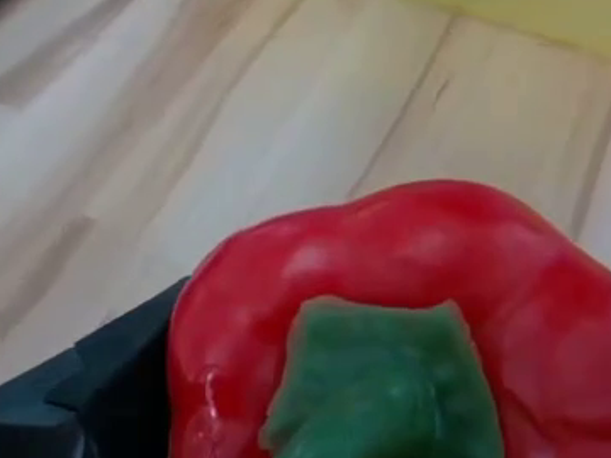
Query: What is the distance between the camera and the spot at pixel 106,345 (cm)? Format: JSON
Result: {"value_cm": 7.8}
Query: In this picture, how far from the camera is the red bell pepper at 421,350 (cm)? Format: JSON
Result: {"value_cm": 7.3}
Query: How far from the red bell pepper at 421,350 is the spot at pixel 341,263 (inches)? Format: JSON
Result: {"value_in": 0.7}
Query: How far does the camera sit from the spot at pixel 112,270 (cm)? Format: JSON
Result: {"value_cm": 17.2}
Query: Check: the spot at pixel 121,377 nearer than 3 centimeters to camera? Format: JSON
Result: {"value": false}
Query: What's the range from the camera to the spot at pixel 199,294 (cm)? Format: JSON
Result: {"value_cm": 8.6}
